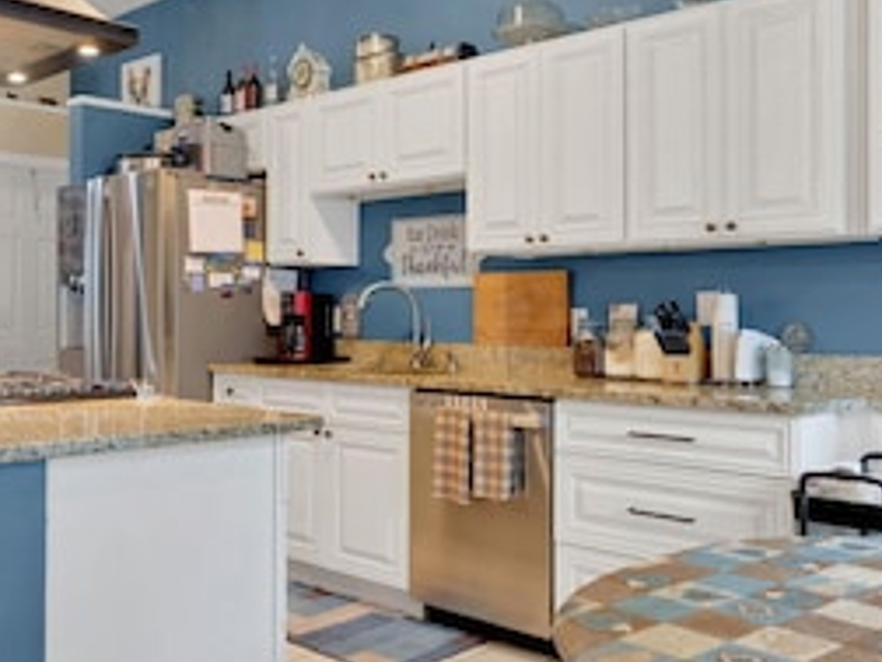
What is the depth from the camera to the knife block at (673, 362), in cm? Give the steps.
Opposite edges: (632, 355), (708, 355)
Physical size parallel to the image plane ≈ 26.2 cm
Size in pixels = 708 − 632 = 76 px
Focal length ≈ 990 px
Depth = focal length × physical size / size in pixels = 990 × 26.2 / 76 = 341.3 cm
